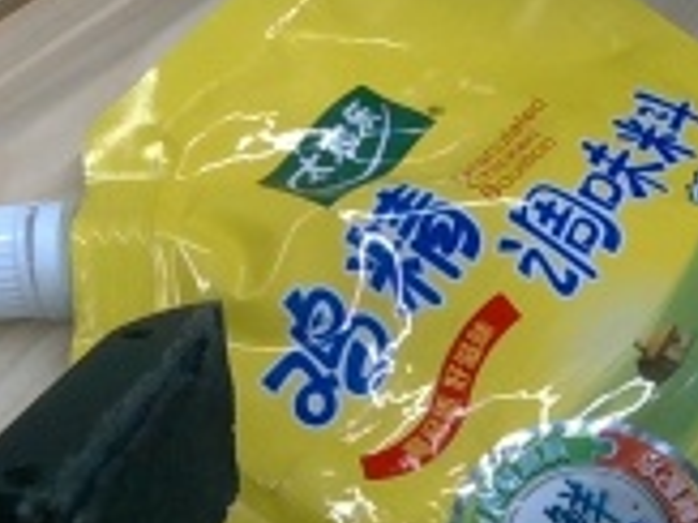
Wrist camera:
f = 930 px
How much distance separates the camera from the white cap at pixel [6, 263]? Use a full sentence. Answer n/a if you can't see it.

The camera is separated from the white cap at pixel [6, 263] by 16.8cm.

